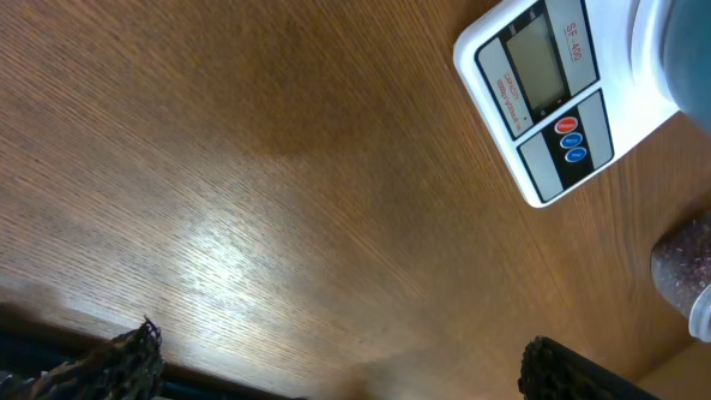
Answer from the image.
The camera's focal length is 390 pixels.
Input: How far forward, along the gripper's axis, is the display seen at (530, 46) from the tips of the jaws?
Output: 139 millimetres.
Input: Would you say the scale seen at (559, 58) is less than 100 millimetres from the gripper's fingertips?
Output: Nope.
Input: In this wrist-cam shot, is the display seen at (530, 46) right of the fingers?
Output: Yep.
Input: Please report the up or down distance, in the wrist camera image, between the gripper's pointing line and the display seen at (530, 46).
Output: Up by 64 millimetres.
